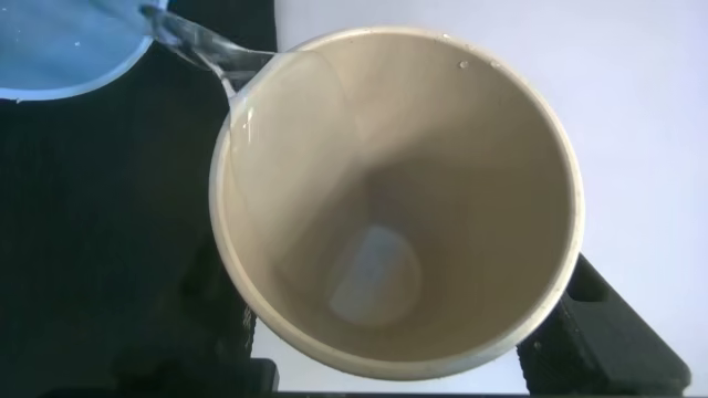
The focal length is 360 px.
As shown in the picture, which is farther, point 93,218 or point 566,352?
point 93,218

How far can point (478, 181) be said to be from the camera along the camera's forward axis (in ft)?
0.350

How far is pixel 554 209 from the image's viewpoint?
79 millimetres

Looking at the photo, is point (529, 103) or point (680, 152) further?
point (680, 152)

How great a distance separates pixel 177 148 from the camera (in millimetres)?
252

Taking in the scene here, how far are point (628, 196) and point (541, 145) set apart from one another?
36.7 cm

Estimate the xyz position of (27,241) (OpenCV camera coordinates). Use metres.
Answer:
(-0.194, 0.023, 0.213)

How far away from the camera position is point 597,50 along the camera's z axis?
368mm

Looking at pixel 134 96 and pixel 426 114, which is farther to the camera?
pixel 134 96

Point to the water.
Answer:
(210, 50)

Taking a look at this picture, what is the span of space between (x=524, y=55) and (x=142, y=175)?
362mm

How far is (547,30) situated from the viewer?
361 millimetres

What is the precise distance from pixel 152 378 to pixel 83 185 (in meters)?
0.216

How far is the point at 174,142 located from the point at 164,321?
0.691ft

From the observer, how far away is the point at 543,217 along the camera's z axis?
0.082 meters

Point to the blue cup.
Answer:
(66,44)

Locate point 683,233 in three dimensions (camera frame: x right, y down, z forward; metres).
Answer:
(0.335, 0.031, 0.358)

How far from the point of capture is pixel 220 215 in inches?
2.70

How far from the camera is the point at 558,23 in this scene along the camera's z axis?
0.362m
